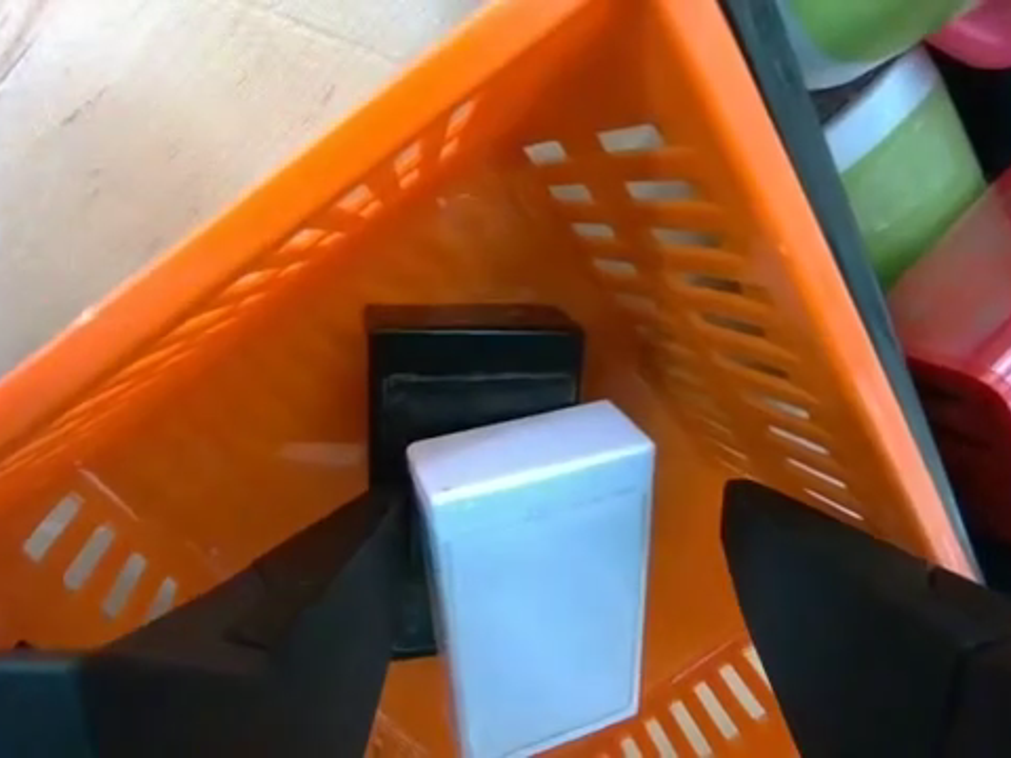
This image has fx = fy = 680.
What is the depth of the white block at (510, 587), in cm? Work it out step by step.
Actual span ~ 3.3 cm
Endpoints: (435, 601), (647, 564)
Apparent span = sqrt((647 - 435)**2 + (601 - 564)**2) = 215 px
Distance = focal length * actual span / apparent span = 680 * 3.3 / 215 = 10.4 cm
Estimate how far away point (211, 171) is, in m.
0.107
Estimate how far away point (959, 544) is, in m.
0.089
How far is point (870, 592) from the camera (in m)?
0.070
